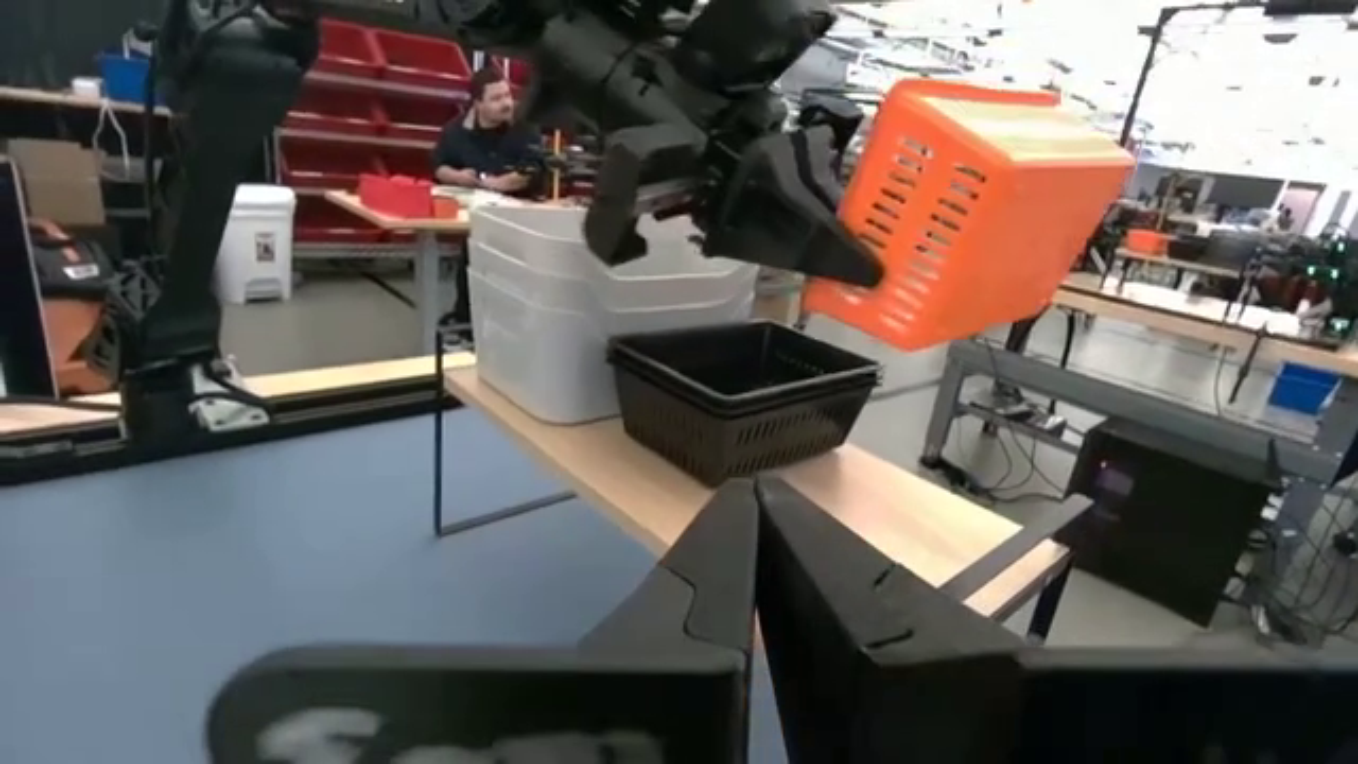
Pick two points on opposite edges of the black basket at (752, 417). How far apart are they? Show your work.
Real size ≈ 16.9 cm
Opposite edges: (622, 416), (873, 388)
Size in the image = √((873 - 622)² + (416 - 388)²) = 253 px
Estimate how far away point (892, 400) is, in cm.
345.1
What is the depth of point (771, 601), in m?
0.09
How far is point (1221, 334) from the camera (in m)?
2.11
